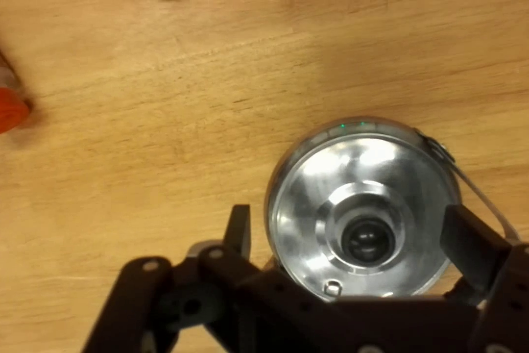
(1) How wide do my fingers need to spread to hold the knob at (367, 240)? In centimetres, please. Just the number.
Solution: 2.4
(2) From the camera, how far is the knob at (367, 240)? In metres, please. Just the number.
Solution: 0.168
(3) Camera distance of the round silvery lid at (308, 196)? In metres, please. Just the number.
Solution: 0.179
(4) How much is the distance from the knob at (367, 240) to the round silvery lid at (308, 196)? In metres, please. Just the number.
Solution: 0.035
